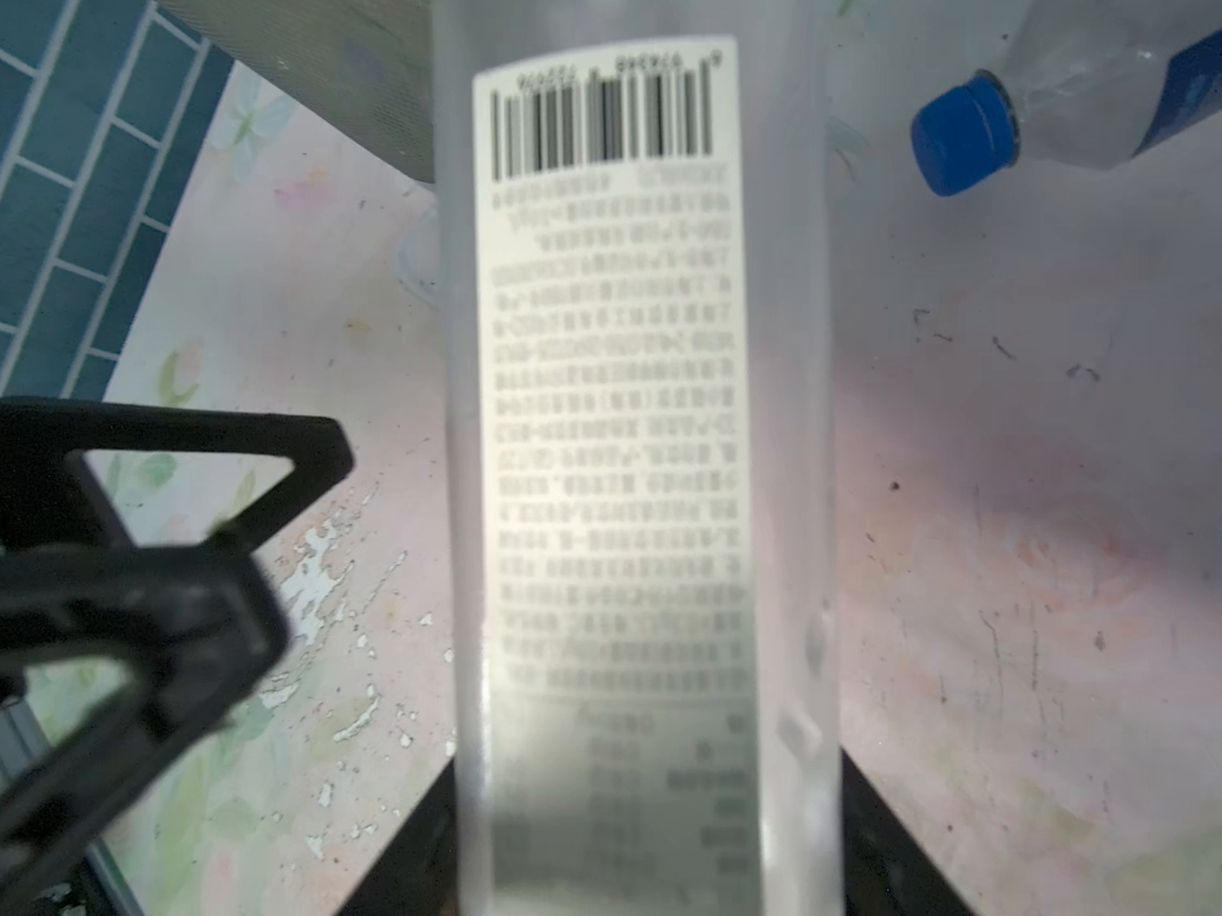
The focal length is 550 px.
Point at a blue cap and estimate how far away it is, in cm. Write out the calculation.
Position in the image: (966, 128)
Edges: (942, 95), (987, 176)
Apparent span = √((987 - 942)² + (176 - 95)²) = 93 px
True span ≈ 2.9 cm
Distance = focal length · true span / apparent span = 550 · 2.9 / 93 = 17.2 cm
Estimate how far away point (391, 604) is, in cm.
30.3
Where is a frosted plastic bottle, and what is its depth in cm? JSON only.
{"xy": [1161, 26], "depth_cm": 15.2}
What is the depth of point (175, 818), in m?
0.35
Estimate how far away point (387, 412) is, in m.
0.33
